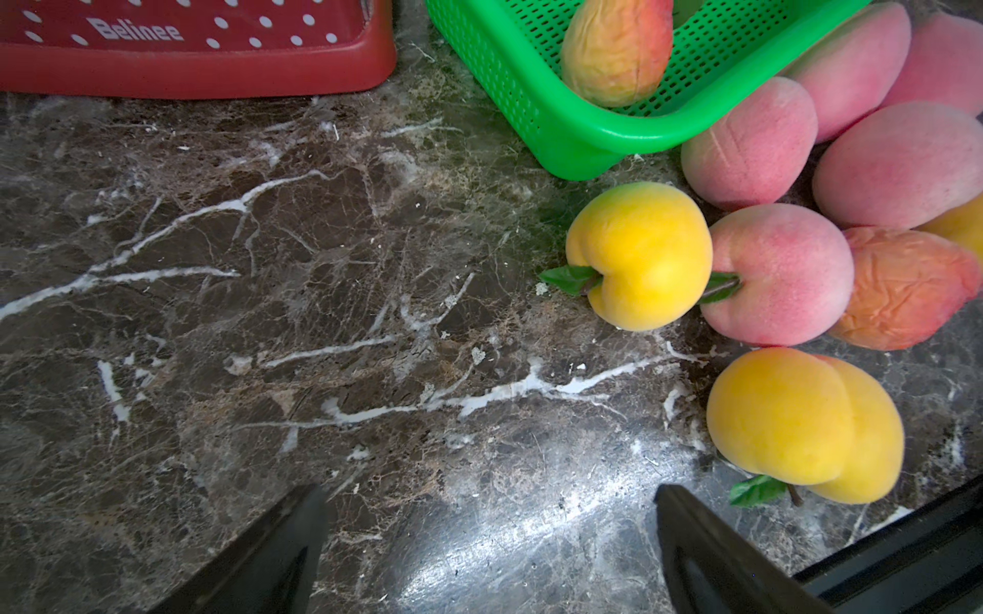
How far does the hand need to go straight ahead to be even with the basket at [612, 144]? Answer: About 11.6 centimeters
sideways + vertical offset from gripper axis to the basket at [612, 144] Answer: Right by 5.9 centimeters; up by 7.8 centimeters
